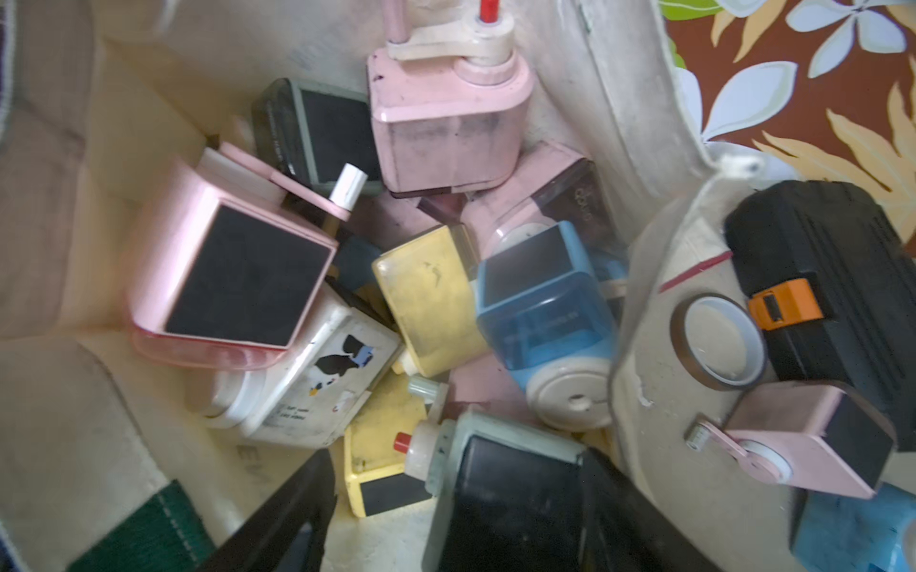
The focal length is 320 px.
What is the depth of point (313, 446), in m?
0.17
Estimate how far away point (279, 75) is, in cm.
15.7
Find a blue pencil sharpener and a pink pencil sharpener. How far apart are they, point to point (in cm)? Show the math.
Blue pencil sharpener: at (545, 320), depth ≈ 14.2 cm
Pink pencil sharpener: at (450, 74), depth ≈ 15.8 cm
Gap in the image plane ≈ 11.9 cm
Depth gap = 15.8 - 14.2 = 1.6 cm
Total distance = √(gap in the image plane² + depth gap²) = √(11.9² + 1.6²) = 12.0 cm
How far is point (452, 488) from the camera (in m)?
0.11
